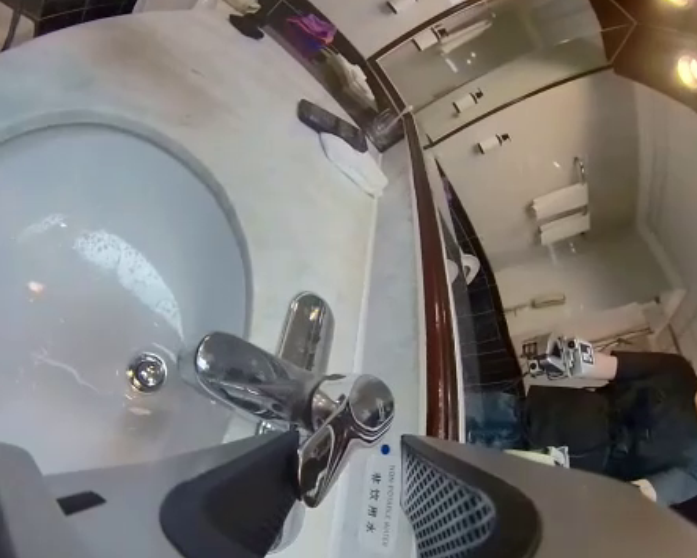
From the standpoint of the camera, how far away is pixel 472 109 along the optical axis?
1.001 meters

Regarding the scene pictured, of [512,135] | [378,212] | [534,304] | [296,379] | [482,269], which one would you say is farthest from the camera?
[482,269]

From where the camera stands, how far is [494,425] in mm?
623

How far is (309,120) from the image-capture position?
434 millimetres

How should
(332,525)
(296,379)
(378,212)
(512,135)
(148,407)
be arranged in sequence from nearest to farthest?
(296,379)
(332,525)
(148,407)
(378,212)
(512,135)

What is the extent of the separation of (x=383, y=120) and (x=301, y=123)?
0.435 metres

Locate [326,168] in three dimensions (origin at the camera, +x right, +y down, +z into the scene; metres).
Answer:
(-0.041, -0.208, 0.434)

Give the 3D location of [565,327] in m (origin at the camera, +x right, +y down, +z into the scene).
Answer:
(1.433, 0.277, 1.212)

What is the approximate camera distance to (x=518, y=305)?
147.8cm

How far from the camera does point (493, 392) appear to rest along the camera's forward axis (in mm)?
720

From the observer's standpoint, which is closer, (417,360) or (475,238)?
(417,360)

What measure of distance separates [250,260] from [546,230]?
175.1cm

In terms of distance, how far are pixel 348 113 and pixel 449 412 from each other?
78.9 centimetres

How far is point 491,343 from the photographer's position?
1.539m

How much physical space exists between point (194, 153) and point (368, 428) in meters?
0.325

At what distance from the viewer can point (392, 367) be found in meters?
0.266

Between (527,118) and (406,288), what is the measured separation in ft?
4.265

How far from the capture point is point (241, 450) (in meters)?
0.068

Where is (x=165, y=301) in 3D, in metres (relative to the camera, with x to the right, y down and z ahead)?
(-0.246, 0.023, 0.274)

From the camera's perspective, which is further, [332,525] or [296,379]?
[332,525]

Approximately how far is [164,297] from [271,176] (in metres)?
0.220

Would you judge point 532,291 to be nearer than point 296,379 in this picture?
No

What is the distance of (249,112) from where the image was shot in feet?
1.072
